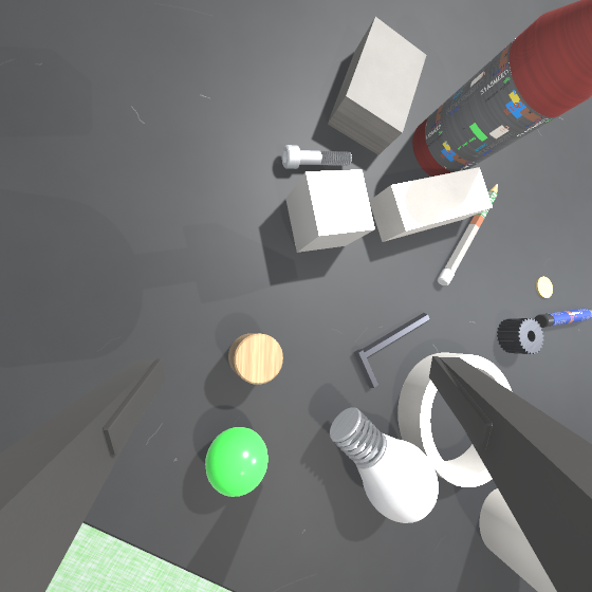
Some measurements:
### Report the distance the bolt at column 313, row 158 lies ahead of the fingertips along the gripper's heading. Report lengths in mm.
Approx. 138 millimetres.

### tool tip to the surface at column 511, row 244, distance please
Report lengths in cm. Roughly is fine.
I estimate 28 centimetres.

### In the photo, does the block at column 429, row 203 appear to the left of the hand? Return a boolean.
False

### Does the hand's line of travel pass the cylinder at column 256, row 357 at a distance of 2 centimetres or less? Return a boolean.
False

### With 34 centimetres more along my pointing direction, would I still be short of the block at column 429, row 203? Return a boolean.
False

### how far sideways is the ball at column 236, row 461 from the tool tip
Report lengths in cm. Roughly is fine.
My estimate is 3 centimetres to the left.

